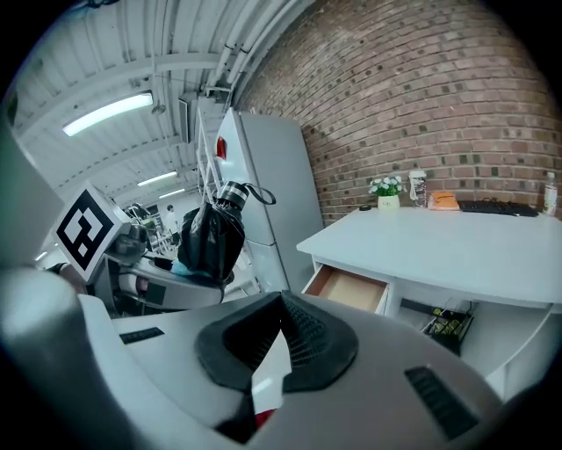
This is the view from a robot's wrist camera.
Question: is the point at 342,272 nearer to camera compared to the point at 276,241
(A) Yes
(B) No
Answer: (A) Yes

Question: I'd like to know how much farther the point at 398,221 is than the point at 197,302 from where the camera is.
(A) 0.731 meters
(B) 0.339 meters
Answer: (B) 0.339 meters

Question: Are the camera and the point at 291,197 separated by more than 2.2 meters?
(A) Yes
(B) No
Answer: (B) No

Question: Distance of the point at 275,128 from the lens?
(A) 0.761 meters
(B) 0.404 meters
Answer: (A) 0.761 meters

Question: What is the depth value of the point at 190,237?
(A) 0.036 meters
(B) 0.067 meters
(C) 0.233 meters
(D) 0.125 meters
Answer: (D) 0.125 meters

